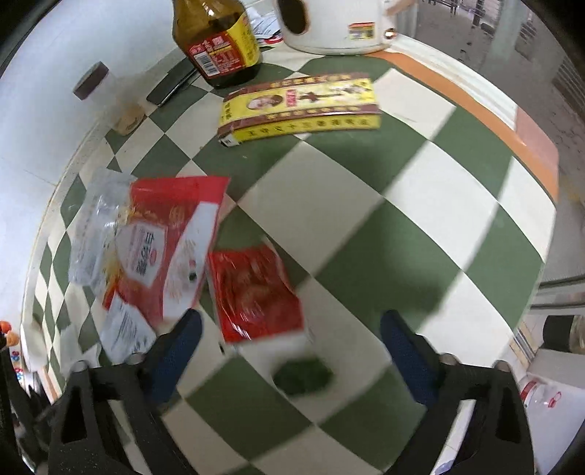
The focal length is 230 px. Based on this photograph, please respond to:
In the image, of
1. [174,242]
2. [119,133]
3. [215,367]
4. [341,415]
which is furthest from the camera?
[119,133]

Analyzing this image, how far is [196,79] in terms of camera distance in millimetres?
226

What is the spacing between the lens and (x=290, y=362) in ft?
0.441

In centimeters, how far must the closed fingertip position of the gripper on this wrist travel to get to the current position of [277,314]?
1.6

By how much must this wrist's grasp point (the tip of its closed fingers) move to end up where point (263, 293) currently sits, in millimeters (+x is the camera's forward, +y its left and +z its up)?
(16, 19, 7)

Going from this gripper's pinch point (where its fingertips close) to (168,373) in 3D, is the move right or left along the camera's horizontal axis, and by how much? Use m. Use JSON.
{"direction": "left", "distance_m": 0.049}

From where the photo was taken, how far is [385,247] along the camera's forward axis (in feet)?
0.452

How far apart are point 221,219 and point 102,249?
15.0cm

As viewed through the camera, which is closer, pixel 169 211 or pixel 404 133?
pixel 404 133

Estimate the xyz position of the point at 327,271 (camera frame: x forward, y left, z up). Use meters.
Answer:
(0.143, -0.024, -0.015)

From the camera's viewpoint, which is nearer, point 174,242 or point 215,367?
point 215,367

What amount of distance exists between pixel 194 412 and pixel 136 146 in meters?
0.304

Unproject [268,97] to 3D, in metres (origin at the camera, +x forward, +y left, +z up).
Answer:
(0.161, 0.018, 0.129)

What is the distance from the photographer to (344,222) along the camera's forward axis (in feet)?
0.483

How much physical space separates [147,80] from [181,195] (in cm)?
27.0

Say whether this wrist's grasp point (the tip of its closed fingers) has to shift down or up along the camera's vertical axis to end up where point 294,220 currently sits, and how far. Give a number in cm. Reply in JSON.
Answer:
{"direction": "up", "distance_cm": 5.6}

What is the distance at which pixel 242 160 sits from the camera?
0.175 m

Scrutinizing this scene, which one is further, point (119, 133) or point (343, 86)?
point (119, 133)

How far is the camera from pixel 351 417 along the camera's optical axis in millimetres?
118

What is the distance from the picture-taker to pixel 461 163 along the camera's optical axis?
0.443 ft

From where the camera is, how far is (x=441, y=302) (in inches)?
4.80

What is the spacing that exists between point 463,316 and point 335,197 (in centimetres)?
12.5

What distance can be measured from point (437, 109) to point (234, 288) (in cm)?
23.8

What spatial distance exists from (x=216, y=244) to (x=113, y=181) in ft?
0.559

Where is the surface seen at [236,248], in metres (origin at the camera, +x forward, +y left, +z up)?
(0.159, 0.039, 0.000)

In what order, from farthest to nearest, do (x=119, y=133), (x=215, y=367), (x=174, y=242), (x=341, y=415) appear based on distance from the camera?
1. (x=119, y=133)
2. (x=174, y=242)
3. (x=215, y=367)
4. (x=341, y=415)

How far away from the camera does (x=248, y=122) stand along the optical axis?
159mm
